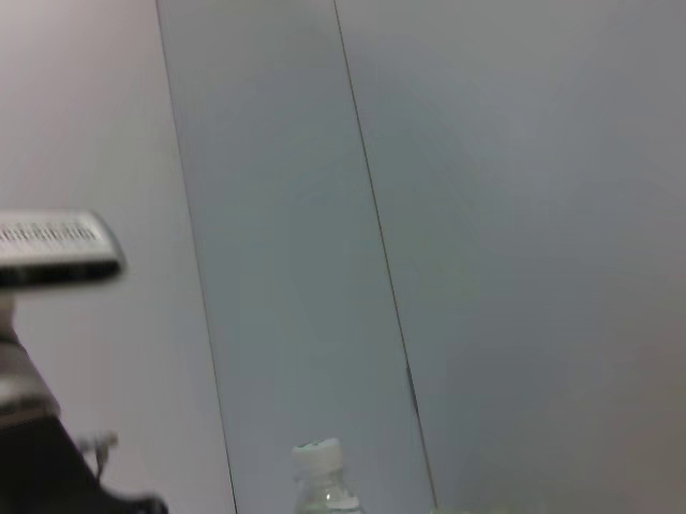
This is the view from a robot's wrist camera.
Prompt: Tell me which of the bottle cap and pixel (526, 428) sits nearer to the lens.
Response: bottle cap

